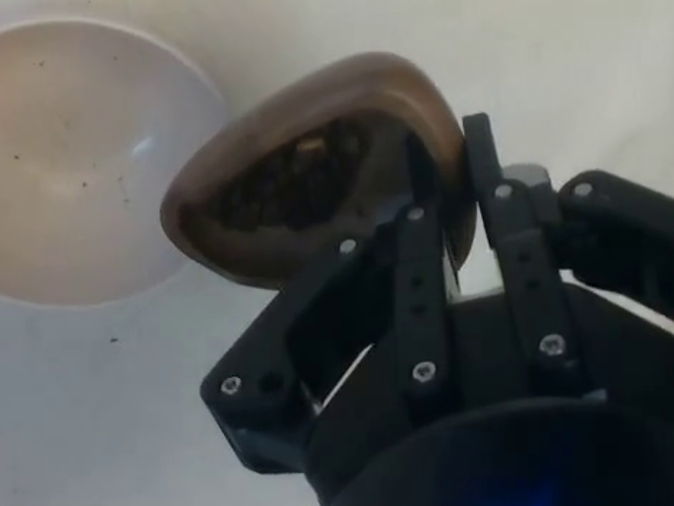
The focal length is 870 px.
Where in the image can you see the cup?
(315, 163)

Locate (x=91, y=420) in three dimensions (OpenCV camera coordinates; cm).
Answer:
(-12.6, 8.6, 44.8)

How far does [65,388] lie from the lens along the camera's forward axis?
17.05 inches

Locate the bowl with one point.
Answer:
[42, 155]

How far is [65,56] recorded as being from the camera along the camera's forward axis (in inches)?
13.64

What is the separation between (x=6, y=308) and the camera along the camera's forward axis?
402mm

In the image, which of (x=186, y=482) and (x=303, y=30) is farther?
(x=186, y=482)

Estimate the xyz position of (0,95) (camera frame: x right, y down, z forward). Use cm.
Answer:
(-13.1, -6.1, 34.8)

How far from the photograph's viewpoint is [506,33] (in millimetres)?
390

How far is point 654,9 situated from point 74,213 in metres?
0.275

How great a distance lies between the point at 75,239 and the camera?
0.380 m

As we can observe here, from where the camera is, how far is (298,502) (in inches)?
20.44

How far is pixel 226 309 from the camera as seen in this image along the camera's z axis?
43.1 centimetres

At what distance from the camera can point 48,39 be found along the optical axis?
0.341m

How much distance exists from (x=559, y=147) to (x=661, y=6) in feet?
0.250

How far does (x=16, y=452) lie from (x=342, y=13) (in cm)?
27.2

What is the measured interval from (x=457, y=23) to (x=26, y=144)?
0.188m
